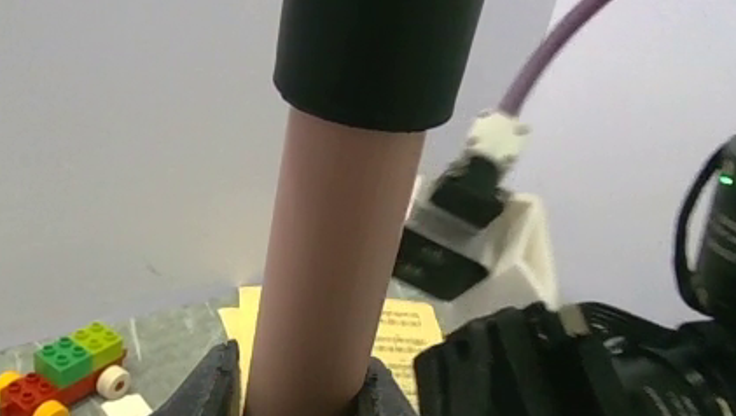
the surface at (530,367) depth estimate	223 millimetres
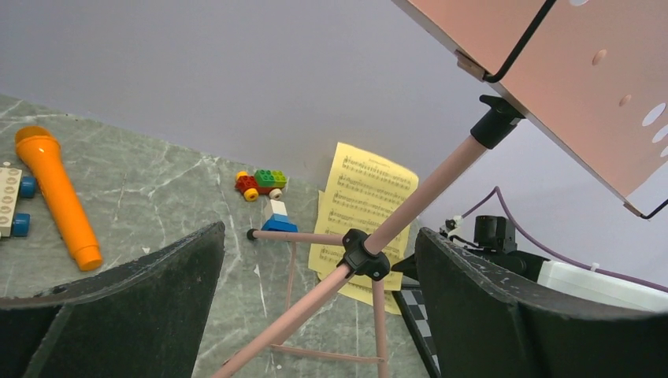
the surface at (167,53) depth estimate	577 millimetres
